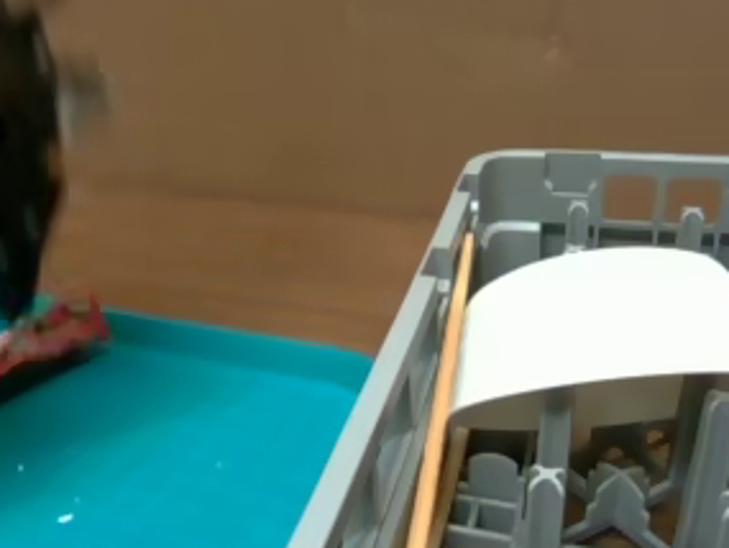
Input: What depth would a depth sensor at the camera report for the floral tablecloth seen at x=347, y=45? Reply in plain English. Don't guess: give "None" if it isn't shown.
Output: None
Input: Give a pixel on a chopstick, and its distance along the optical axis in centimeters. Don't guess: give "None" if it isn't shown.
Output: x=423, y=513, 28.2 centimeters
